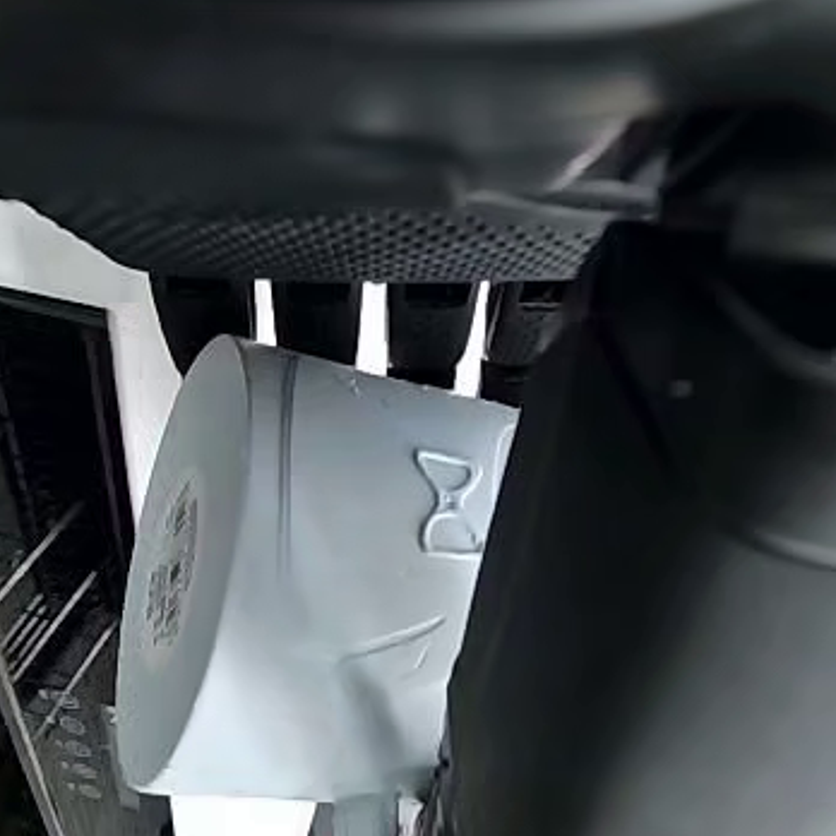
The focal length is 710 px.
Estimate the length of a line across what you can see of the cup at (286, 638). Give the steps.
Real size ≈ 6.4 cm
Edges: (248, 798), (352, 368)
Apparent size = √((352 - 248)² + (798 - 368)²) = 442 px
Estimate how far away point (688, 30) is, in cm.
3.9
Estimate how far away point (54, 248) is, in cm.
21.7
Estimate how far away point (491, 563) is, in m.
0.064
